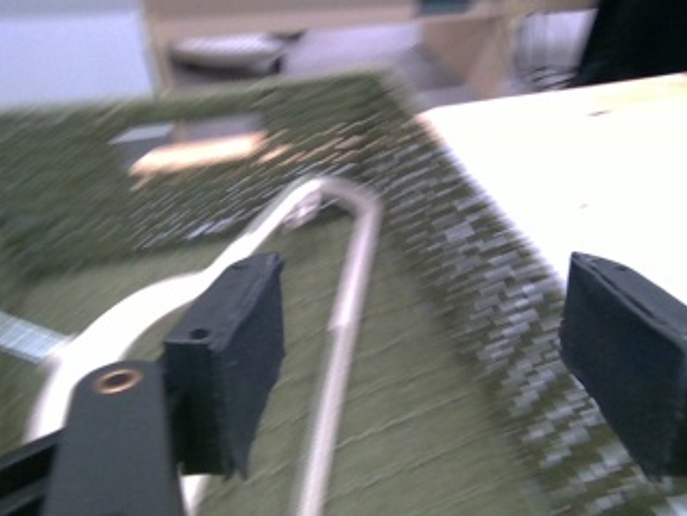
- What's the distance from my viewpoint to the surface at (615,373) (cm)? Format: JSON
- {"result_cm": 8.2}
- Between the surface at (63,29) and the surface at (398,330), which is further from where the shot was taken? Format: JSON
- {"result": "surface at (63,29)"}
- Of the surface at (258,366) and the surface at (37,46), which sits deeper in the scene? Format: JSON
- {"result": "surface at (37,46)"}
